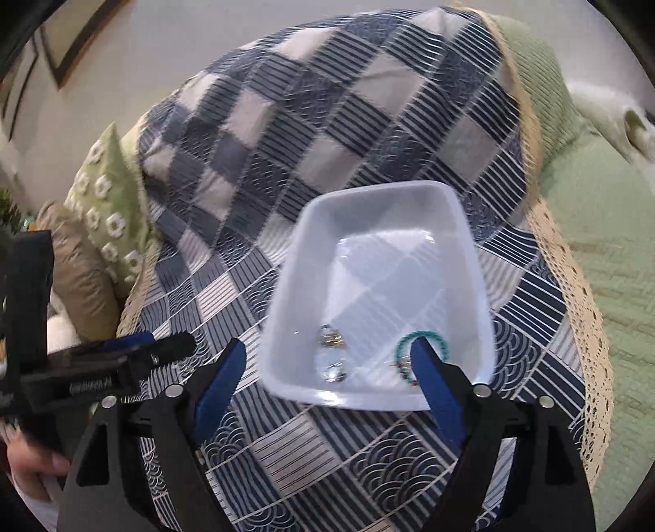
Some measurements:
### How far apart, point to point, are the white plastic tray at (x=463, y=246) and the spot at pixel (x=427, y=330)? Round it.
about 10cm

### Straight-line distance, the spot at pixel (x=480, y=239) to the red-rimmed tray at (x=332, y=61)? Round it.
There isn't a red-rimmed tray in this view.

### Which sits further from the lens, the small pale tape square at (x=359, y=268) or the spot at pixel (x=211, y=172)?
I'd need a view that shows the small pale tape square, and this one doesn't.

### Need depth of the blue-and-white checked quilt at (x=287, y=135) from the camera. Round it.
about 32cm

